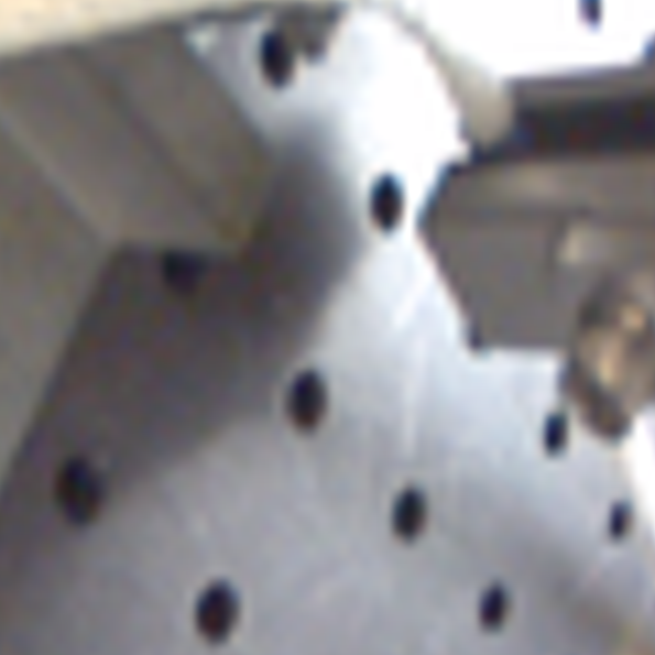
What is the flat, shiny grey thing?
It is a metal plate with holes in it.
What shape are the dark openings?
They are round holes that look oval from this angle.
Can you tell if the surface at <638, 453> is closer to the camera than the surface at <5, 649>? Answer in JSON.
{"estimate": false}
Is the camera more than 5 centimetres away from the fixture block @ <38, 180>? Answer in JSON.
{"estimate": true}
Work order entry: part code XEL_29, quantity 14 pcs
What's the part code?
XEL_29
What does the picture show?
A blurry close-up of a grey metal plate dotted with dark holes, with angular metal parts at the left and right.
If you measured straight from the surface at <332, 540> to the fixture block @ <38, 180> with a ruler, what would you get? Measure in cm. Answer in JSON.
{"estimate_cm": 5.9}
